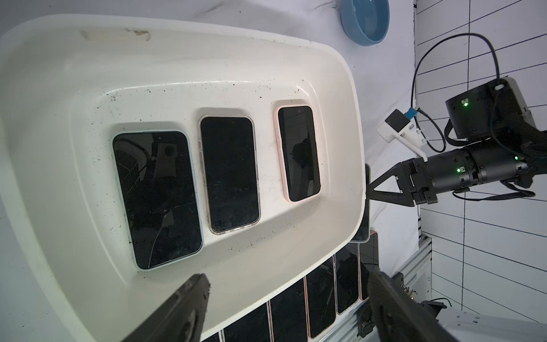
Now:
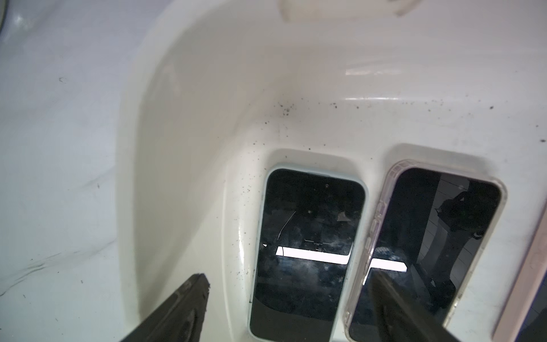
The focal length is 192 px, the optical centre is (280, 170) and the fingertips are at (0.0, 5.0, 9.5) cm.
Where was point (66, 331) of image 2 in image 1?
out of view
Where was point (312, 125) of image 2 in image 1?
[137, 104]
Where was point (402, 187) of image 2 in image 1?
[205, 129]
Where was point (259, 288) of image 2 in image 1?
[133, 225]
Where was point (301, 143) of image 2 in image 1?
[133, 117]
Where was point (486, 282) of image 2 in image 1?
[269, 170]
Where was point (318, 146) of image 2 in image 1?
[147, 117]
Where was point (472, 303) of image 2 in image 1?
[269, 183]
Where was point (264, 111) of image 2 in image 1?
[93, 99]
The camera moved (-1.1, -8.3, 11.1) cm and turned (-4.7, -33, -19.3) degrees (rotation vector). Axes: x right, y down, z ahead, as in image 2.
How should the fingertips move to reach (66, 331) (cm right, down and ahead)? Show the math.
In image 1: out of view, so can't triangulate
Estimated depth ≈ 20.0 cm
Right of the camera ≈ -22.4 cm
Down from the camera ≈ 15.7 cm
Offset = (right, down, depth) − fingertips = (-22.4, 15.7, 20.0) − (0.0, 5.0, 9.5) = (-22.4, 10.7, 10.5) cm
Between the fingers? no
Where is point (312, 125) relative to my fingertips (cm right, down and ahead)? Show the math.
In image 1: (137, 104)
Lens distortion: small
With the camera's turn undone = (137, 104) rotated by (4.7, 33, 19.3) degrees = (290, 79)
Parallax in y = 79 − 125 = -46 px
Pixels from centre = 79 − 170 = -91 px
Depth = (focal length × move down − pixels from centre × move ahead) ÷ parallax = (192 × (-8.3) − (-91) × 11.1) ÷ (-46) = (-1593.6 − (-1010.1)) ÷ (-46) = -583.5 ÷ (-46) = 12.7 cm
Right of the camera ≈ 2.1 cm
Down from the camera ≈ -2.8 cm
Offset = (right, down, depth) − fingertips = (2.1, -2.8, 12.7) − (0.0, 5.0, 9.5) = (2.1, -7.8, 3.2) cm
Between the fingers? no
